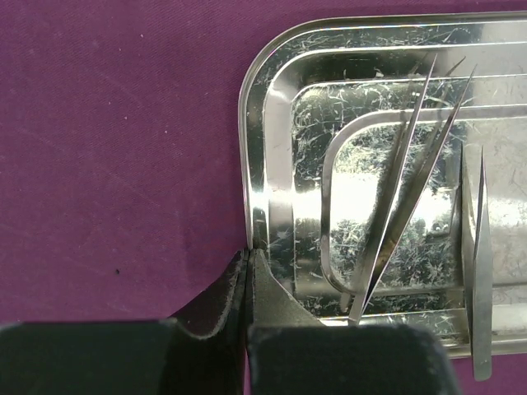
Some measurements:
Q1. What's the forward offset of the tweezers at 387,230 from the fingertips along the tool axis? Report lengths in m. Leave out the unit.
A1. 0.008

Q2. How should I move, left or right, to get my gripper in line with the tweezers at 387,230?
A2. right

